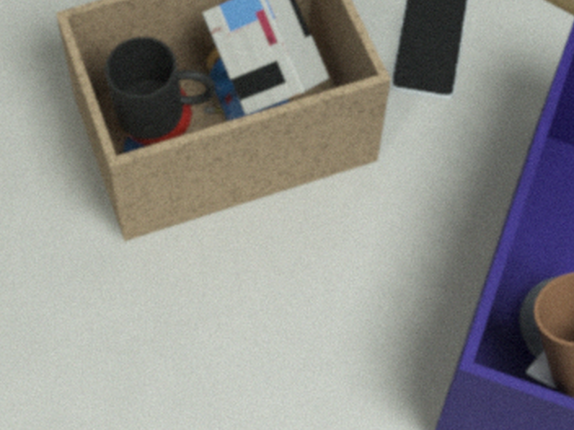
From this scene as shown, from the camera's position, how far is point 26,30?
1.58 metres

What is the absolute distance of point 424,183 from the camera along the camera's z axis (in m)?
1.50

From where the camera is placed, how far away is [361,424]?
1373 millimetres

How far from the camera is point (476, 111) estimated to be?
1.54m

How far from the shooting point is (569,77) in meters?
1.42
